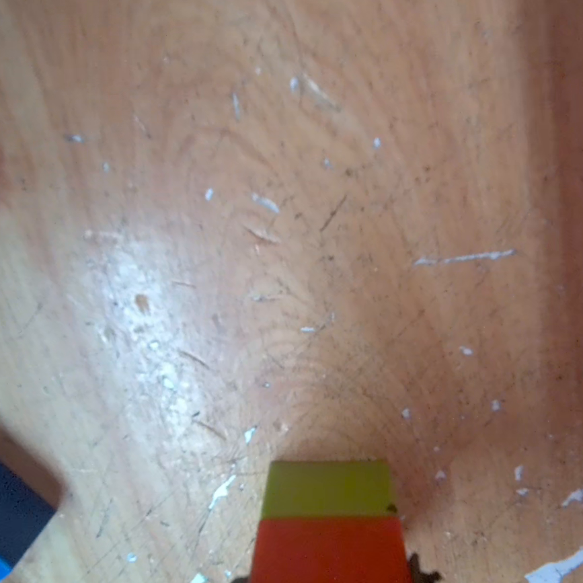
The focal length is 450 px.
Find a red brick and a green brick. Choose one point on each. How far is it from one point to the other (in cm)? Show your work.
Red brick: at (329, 563), depth ≈ 8.7 cm
Green brick: at (326, 489), depth ≈ 10.8 cm
Difference in the image plane ≈ 0.7 cm
Depth difference = 10.8 - 8.7 = 2.1 cm
Straight-line distance = sqrt(difference in the image plane^2 + depth difference^2) = sqrt(0.7^2 + 2.1^2) = 2.2 cm
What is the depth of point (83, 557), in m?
0.129
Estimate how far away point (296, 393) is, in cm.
11.2
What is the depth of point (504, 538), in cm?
12.7
